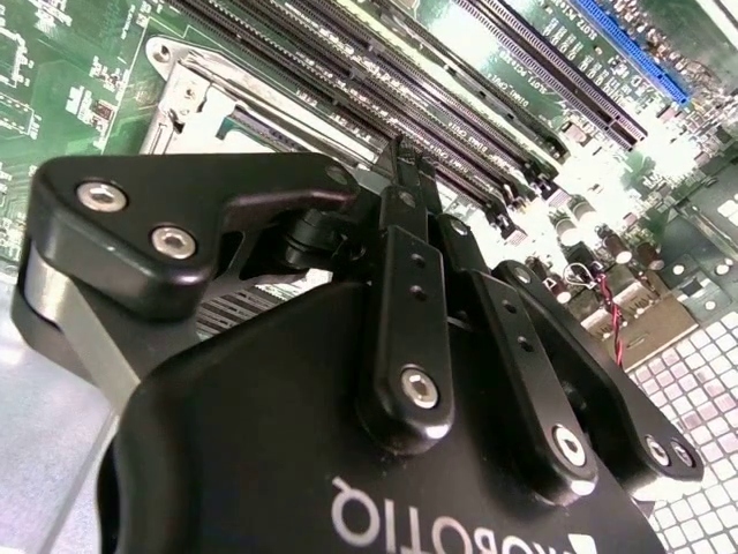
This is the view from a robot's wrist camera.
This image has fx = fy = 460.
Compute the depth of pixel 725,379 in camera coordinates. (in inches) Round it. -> Roughly 6 in.
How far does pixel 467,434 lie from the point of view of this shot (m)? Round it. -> Its depth is about 0.08 m.
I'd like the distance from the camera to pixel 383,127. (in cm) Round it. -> Depth: 16 cm.
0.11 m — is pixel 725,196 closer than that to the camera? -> No.
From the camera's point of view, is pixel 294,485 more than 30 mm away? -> Yes.
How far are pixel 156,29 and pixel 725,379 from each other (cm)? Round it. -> Approximately 22 cm.
